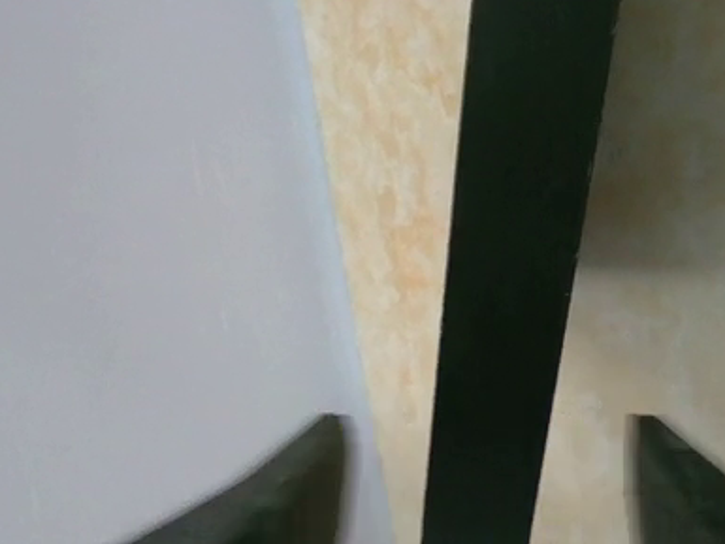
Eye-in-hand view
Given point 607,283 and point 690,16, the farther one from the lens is point 607,283.
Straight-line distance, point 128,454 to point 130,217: 6.5in.
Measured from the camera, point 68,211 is 23.0in away.
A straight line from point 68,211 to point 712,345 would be 17.0in long.
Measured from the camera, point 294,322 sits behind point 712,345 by 12.2in.
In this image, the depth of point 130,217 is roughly 23.7in.
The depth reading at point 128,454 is 23.1in.
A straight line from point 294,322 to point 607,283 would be 12.2in long.
